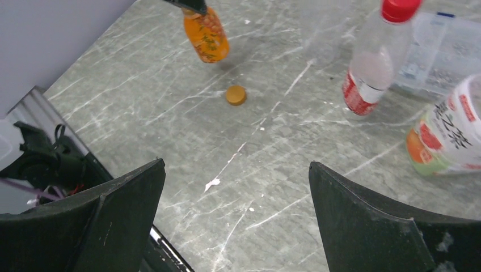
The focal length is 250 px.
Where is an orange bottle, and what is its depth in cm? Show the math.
Location: (204, 30)
Edge pixels: (189, 39), (222, 26)
Apparent size = sqrt((222 - 189)**2 + (39 - 26)**2) = 35 px
Real size ~ 6.1 cm
Depth = focal length * real size / apparent size = 250 * 6.1 / 35 = 43.6 cm
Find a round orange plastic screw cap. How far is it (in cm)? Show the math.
Location: (236, 94)
Edge pixels: (226, 95), (246, 95)
Apparent size = 246 - 226 = 20 px
Real size ~ 4.0 cm
Depth = focal length * real size / apparent size = 250 * 4.0 / 20 = 50.0 cm
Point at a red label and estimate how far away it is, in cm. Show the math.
Location: (359, 107)
Edge pixels: (343, 83), (369, 113)
Apparent size = sqrt((369 - 343)**2 + (113 - 83)**2) = 40 px
Real size ~ 6.2 cm
Depth = focal length * real size / apparent size = 250 * 6.2 / 40 = 38.8 cm
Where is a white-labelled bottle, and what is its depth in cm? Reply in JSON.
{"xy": [384, 36], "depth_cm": 25.4}
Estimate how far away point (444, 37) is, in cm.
39.5
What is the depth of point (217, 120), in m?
0.478
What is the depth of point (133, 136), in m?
0.511
